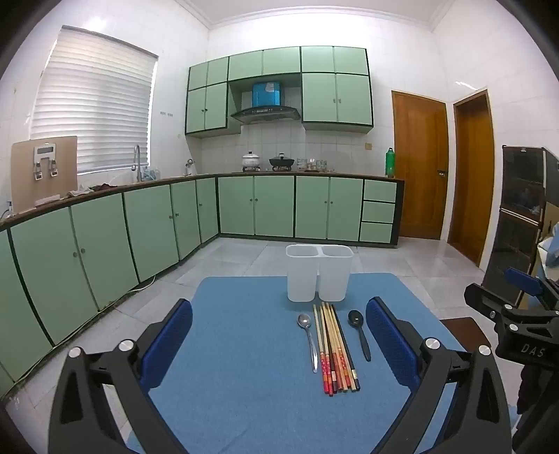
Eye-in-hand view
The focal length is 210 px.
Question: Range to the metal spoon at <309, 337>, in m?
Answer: 0.370 m.

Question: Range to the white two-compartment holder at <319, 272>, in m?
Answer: 0.469 m.

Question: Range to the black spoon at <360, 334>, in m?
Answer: 0.368 m.

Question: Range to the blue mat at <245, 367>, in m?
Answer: 0.303 m.

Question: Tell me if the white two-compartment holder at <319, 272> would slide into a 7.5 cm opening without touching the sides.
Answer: No.

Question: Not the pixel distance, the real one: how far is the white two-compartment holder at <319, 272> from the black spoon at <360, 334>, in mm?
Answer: 165 mm.

